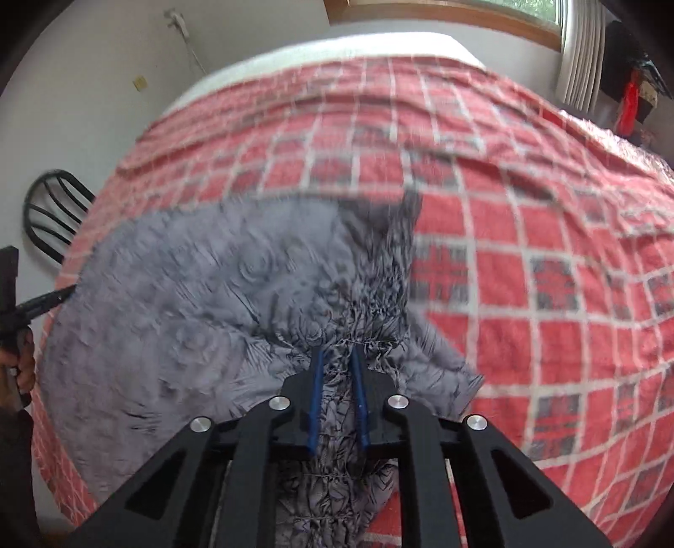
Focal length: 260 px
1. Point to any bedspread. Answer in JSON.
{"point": [526, 253]}
